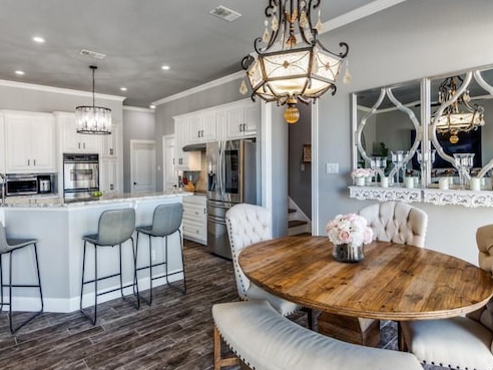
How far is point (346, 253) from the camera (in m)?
1.898
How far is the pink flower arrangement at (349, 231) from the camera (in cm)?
186.3
